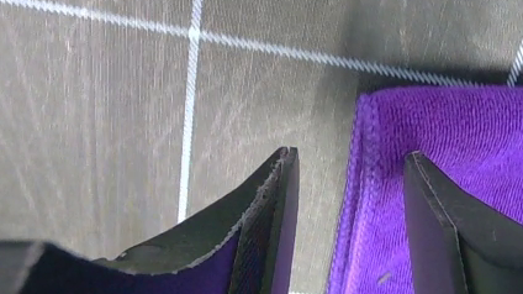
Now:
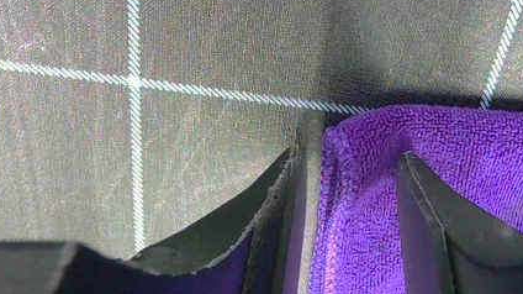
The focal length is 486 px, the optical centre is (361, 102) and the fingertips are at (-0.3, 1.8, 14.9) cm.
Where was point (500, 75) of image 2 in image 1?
out of view
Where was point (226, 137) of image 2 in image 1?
[273, 91]
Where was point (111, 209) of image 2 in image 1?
[161, 156]
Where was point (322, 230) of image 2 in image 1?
[351, 188]
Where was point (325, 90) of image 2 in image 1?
[369, 51]
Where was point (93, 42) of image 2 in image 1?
out of view
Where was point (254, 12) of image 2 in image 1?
out of view
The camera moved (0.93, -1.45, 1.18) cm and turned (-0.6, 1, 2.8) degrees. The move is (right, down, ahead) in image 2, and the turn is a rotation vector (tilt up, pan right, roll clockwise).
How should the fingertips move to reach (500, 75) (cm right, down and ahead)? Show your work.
In image 1: out of view, so can't triangulate
Estimated depth ≈ 14.6 cm
Right of the camera = (x - centre x) × depth / focal length = (500 - 361) × 14.6 / 486 = 4.2 cm
Down from the camera = (y - centre y) × depth / focal length = (75 - 102) × 14.6 / 486 = -0.8 cm
From the fingertips = (right, down, depth) - fingertips = (4.2, -0.8, 14.6) - (-0.3, 1.8, 14.9) = (4.5, -2.6, -0.3) cm
Between the fingers? no
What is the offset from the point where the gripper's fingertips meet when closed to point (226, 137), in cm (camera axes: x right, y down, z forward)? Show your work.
In image 1: (273, 91)
Lens distortion: small
Without the rotation = (273, 91) rotated by (0.6, -1, -2.8) degrees = (264, 90)
Parallax in y = 90 - 137 = -47 px
Pixels from centre = 90 - 102 = -12 px
Depth = (focal length × move down - pixels from centre × move ahead) / parallax = (486 × (-1.45) - (-12) × 1.18) / (-47) = (-704.7 - (-14.16)) / (-47) = -690.54 / (-47) = 14.7 cm
Right of the camera = (x - centre x) × depth / focal length = (226 - 361) × 14.7 / 486 = -4.1 cm
Down from the camera = (y - centre y) × depth / focal length = (137 - 102) × 14.7 / 486 = 1.1 cm
From the fingertips = (right, down, depth) - fingertips = (-4.1, 1.1, 14.7) - (-0.3, 1.8, 14.9) = (-3.8, -0.7, -0.2) cm
Between the fingers? maybe
